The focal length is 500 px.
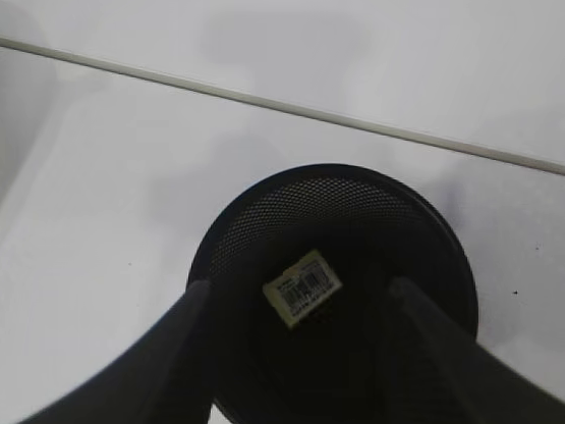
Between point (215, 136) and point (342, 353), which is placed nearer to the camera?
point (342, 353)

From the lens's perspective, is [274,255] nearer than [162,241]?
Yes

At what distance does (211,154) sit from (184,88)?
0.047m

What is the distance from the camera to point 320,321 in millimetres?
229

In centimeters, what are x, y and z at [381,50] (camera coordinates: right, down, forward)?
(5.5, -9.0, 27.5)

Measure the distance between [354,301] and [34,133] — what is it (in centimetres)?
21.0

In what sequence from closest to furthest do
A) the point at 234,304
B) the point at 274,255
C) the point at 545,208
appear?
the point at 234,304 < the point at 274,255 < the point at 545,208

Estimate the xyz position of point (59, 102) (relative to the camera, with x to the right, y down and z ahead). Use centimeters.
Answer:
(-13.2, -6.5, 30.2)

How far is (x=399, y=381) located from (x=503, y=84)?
0.209 metres

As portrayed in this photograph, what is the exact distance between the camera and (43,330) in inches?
10.37

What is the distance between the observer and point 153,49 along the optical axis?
0.990ft

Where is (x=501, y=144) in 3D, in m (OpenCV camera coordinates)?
(0.112, -0.035, 0.252)

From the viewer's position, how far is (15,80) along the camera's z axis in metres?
0.311

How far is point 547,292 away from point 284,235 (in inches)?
5.06

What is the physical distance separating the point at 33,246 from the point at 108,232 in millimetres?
42

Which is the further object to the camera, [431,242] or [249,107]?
[249,107]

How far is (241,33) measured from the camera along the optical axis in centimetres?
29.2

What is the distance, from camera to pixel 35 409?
25.3 cm

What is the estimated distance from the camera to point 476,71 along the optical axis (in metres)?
0.263

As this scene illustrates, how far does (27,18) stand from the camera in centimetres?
32.2

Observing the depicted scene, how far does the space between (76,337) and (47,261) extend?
45mm

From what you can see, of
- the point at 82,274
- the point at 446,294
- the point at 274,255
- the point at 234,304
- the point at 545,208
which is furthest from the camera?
the point at 82,274

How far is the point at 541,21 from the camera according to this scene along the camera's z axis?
0.266 m
